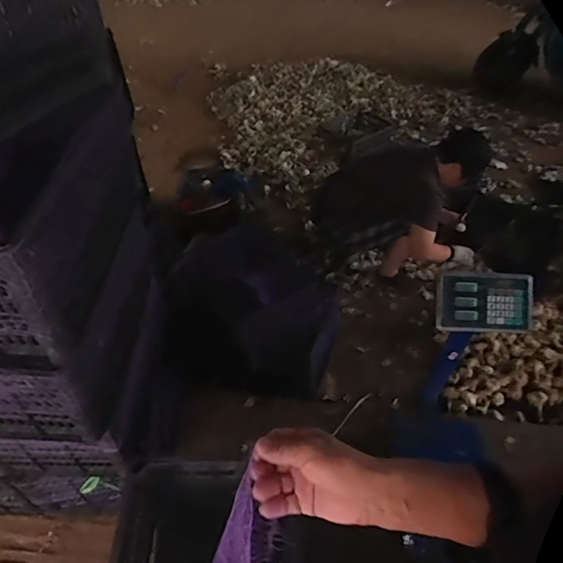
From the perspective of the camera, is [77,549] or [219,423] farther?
[219,423]

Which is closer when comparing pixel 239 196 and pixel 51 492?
pixel 51 492

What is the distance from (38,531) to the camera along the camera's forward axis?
135.7 centimetres

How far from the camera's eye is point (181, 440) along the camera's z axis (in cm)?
152.7

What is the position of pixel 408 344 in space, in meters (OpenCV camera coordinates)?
(0.539, 0.267, 2.014)

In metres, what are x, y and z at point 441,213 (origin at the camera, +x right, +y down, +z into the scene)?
(0.758, -0.322, 2.254)

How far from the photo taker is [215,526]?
937mm

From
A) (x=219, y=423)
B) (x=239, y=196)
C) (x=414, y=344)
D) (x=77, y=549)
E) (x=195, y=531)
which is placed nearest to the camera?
(x=195, y=531)

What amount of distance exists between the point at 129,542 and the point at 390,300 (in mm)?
1593

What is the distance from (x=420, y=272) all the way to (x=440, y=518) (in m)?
2.02

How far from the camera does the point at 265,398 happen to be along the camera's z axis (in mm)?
1671

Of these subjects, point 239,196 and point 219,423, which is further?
point 239,196

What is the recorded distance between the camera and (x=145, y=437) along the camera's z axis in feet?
4.51

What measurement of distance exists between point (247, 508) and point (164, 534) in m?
0.55

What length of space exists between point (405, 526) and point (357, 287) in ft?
6.33

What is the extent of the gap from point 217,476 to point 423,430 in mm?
1025

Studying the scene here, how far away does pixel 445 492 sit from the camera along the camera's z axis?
1.465 ft

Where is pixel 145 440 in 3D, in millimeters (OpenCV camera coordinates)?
(-391, 455, 1364)

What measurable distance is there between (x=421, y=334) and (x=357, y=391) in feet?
1.35

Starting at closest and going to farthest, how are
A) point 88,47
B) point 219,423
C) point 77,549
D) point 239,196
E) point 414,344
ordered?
1. point 88,47
2. point 77,549
3. point 219,423
4. point 414,344
5. point 239,196

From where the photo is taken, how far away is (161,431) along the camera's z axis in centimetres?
148.8

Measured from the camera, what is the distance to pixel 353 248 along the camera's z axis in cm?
216.8

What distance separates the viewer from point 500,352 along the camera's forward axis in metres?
1.92
